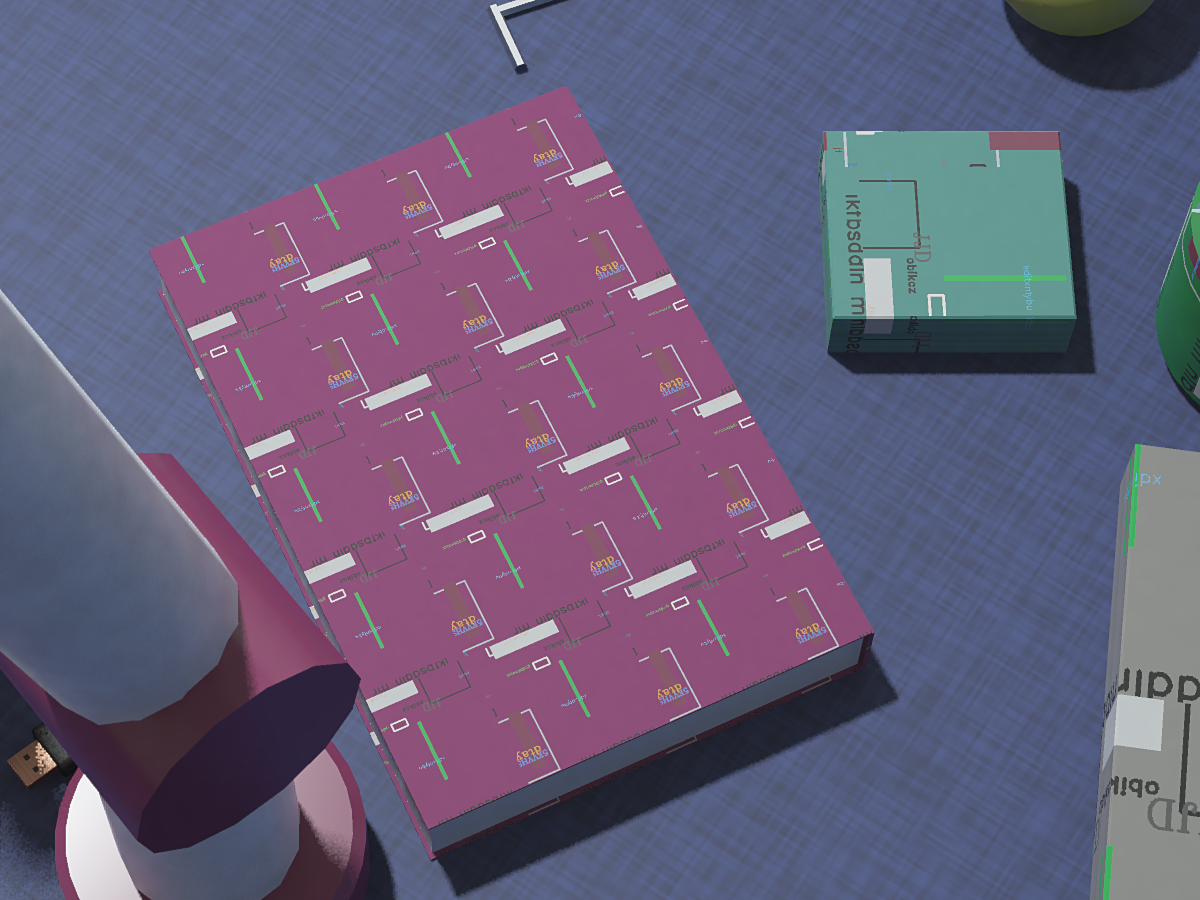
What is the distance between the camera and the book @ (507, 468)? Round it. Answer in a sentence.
The depth is 107 cm.

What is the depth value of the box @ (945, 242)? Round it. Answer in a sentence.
It's 112 cm away.

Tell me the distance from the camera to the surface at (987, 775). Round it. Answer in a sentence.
I'd say 106 cm.

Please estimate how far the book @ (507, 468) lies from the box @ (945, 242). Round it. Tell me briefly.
18 cm or so.

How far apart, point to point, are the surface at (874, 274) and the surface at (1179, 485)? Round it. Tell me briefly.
Close to 13 cm.

